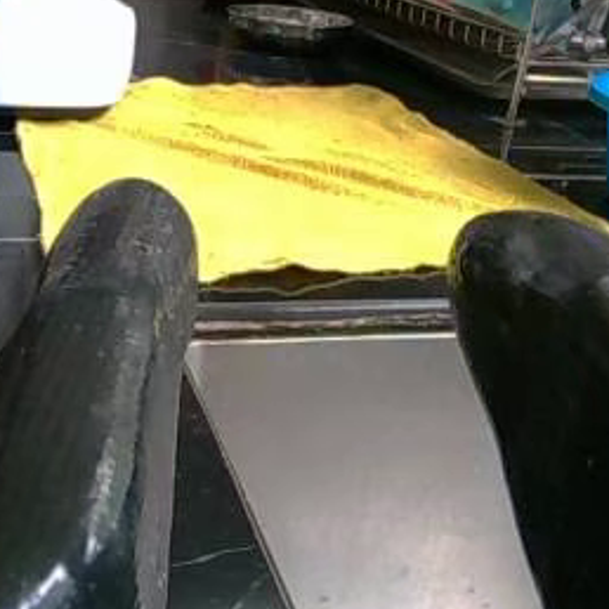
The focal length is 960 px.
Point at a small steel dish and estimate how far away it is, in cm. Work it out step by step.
Location: (289, 27)
Edge pixels: (237, 28), (350, 28)
Apparent size = 350 - 237 = 113 px
Physical size: about 9.2 cm
Depth = focal length * physical size / apparent size = 960 * 9.2 / 113 = 78.2 cm
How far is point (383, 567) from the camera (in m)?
0.400
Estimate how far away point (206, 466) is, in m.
0.234
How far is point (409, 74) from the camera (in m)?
0.710
